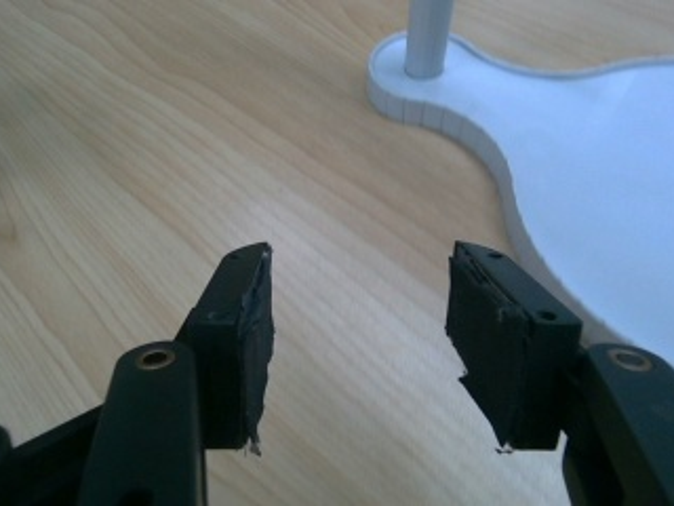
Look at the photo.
* **the spot at [72, 433] z distance from camera:** 6 centimetres
* **distance the spot at [110, 254] to the spot at [217, 251]:** 5 centimetres
* **farther from lens, the spot at [382, 201] or the spot at [228, 55]:** The spot at [228, 55]
* **camera depth of the spot at [217, 251]:** 20 centimetres
* **measured distance the spot at [72, 433] to the spot at [205, 357]:** 2 centimetres
